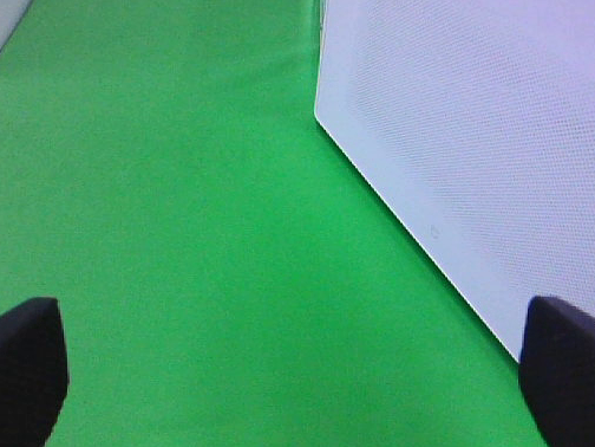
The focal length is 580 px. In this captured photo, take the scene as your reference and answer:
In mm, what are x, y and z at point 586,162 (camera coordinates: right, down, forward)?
(131, -28, 266)

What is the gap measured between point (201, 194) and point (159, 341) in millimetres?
123

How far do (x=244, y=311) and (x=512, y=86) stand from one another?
0.218m

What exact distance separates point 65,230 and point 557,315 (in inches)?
15.28

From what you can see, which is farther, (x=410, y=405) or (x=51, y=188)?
(x=51, y=188)

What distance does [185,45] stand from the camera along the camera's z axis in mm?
566

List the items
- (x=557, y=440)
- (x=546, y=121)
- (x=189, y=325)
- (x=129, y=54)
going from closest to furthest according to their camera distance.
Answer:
(x=557, y=440), (x=546, y=121), (x=189, y=325), (x=129, y=54)

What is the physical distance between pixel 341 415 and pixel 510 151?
0.180 metres

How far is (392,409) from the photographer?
356 millimetres

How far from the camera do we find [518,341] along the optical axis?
0.359 m

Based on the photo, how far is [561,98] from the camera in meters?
0.264

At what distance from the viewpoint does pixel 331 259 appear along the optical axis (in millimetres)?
419

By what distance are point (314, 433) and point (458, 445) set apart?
3.26 inches

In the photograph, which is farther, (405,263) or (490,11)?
(405,263)

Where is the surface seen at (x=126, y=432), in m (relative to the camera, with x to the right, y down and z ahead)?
(-0.098, 0.119, 0.346)

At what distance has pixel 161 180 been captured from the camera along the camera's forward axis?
46.1 cm

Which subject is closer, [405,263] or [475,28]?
[475,28]

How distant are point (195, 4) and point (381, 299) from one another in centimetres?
39.1

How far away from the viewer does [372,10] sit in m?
0.366

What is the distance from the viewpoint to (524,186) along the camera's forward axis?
1.002 ft

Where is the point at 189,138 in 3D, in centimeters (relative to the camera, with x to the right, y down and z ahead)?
(-9.1, -7.1, 48.9)

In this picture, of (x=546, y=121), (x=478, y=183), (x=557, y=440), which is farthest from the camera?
(x=478, y=183)

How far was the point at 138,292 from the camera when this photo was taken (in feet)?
1.314
